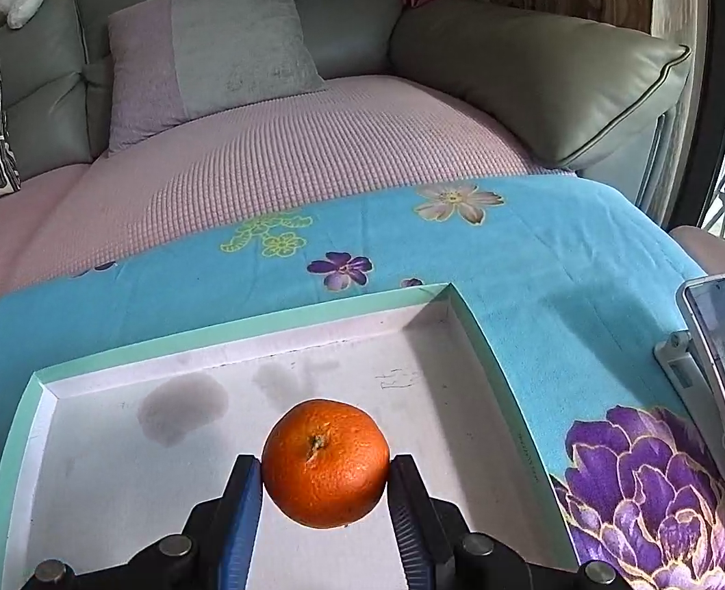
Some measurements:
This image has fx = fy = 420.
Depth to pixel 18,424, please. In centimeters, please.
19.5 cm.

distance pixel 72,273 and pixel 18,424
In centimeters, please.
22.8 cm.

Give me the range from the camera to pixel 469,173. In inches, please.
18.0 in.

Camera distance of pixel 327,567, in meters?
0.159 m.

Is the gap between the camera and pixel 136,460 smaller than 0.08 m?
No.

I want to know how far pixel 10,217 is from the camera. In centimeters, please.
58.0 cm.

